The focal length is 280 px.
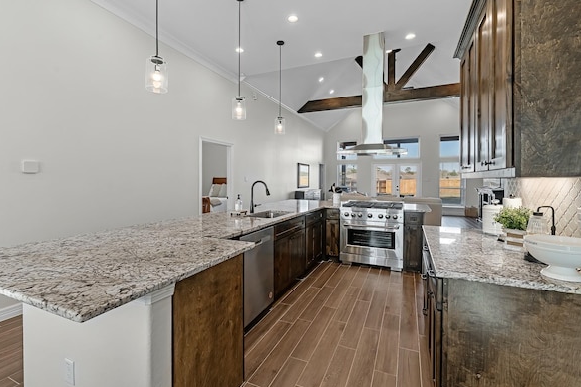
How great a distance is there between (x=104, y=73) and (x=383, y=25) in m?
3.53

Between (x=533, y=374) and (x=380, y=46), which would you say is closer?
(x=533, y=374)

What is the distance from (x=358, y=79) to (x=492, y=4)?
22.0ft

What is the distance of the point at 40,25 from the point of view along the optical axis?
253 centimetres

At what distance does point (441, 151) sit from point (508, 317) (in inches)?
396

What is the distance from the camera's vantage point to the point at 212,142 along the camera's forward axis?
4929mm

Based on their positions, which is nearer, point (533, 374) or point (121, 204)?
point (533, 374)

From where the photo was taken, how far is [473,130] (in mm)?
2129

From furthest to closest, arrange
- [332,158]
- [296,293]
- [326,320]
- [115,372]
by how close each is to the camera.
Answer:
[332,158], [296,293], [326,320], [115,372]

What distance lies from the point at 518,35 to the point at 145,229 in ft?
8.37

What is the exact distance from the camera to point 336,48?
4.46m

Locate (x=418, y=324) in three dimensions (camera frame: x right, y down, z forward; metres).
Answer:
(1.14, 1.18, 2.59)

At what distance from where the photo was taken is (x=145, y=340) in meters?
1.12

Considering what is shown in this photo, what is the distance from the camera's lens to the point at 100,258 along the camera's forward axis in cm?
136

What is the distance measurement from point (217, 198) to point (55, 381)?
5798 millimetres

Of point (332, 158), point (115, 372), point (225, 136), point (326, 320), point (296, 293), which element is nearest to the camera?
point (115, 372)

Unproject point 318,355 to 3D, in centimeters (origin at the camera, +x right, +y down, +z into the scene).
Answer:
(20, 120, 212)

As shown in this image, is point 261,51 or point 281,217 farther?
point 261,51

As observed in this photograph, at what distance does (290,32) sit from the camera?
155 inches

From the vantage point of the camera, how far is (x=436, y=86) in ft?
22.2

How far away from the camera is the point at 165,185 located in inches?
157

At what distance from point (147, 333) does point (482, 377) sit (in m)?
1.50

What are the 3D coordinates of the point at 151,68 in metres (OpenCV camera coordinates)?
(-1.17, -1.06, 2.33)
